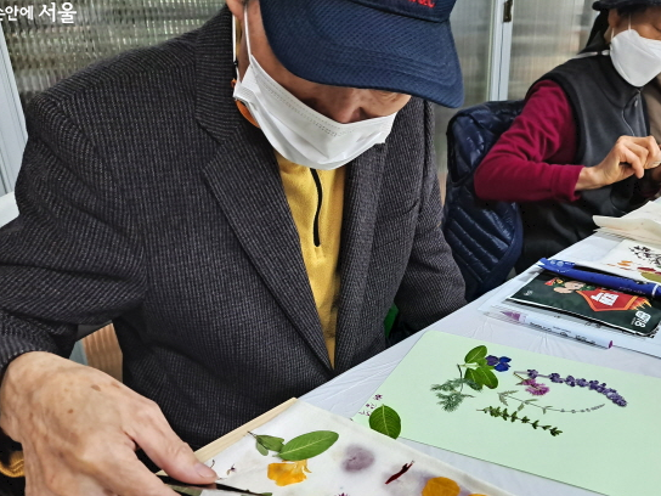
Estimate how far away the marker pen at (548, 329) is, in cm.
88.9
